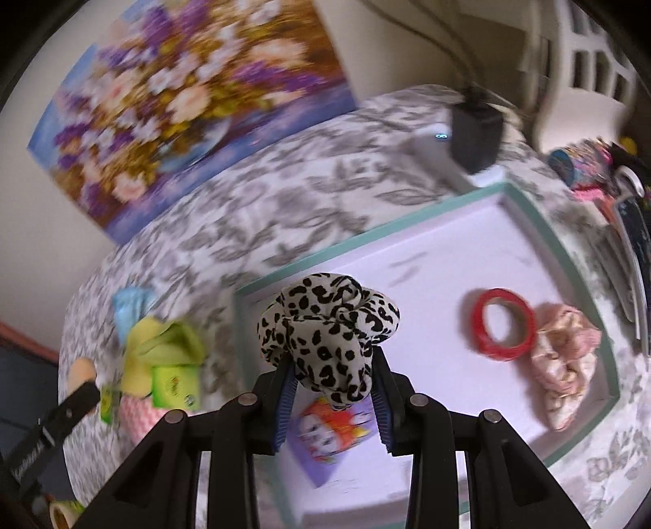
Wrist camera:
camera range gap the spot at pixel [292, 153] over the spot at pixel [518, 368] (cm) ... 18.6
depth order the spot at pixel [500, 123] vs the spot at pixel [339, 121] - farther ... spot at pixel [339, 121]
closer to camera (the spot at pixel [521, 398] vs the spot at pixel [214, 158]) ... spot at pixel [521, 398]
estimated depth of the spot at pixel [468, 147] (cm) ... 17.5
